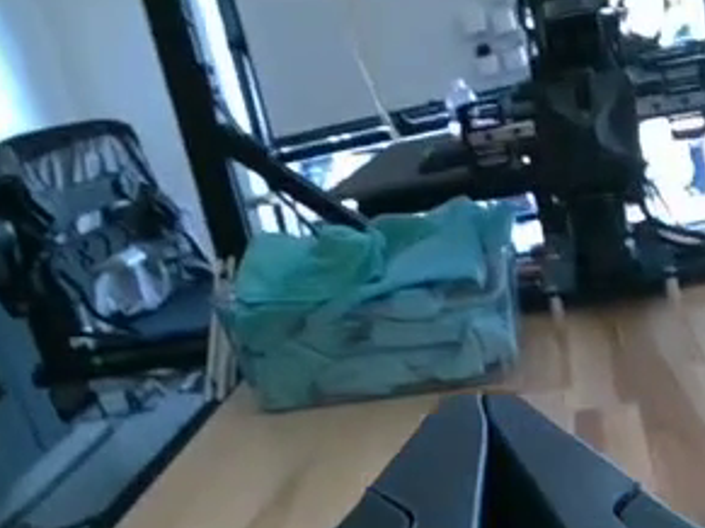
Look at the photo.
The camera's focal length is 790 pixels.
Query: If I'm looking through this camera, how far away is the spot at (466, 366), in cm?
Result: Around 62.1 cm.
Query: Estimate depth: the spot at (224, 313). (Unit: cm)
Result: It's about 65.0 cm away.
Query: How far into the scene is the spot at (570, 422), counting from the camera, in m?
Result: Somewhere near 0.528 m.
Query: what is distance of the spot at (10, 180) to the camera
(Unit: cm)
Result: The depth is 87.8 cm.
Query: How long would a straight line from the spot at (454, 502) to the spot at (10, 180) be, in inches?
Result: Best guess: 35.3 in.
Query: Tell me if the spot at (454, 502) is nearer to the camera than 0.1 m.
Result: Yes
